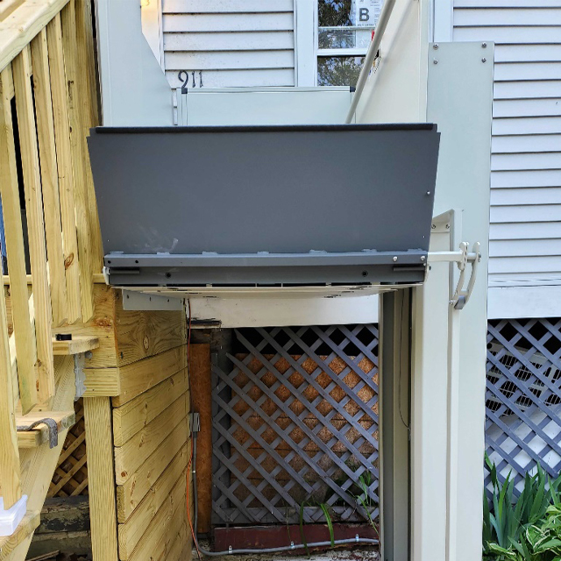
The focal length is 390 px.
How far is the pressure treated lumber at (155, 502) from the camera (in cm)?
144.1
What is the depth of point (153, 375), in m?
1.480
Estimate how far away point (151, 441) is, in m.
1.454
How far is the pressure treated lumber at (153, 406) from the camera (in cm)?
145.1
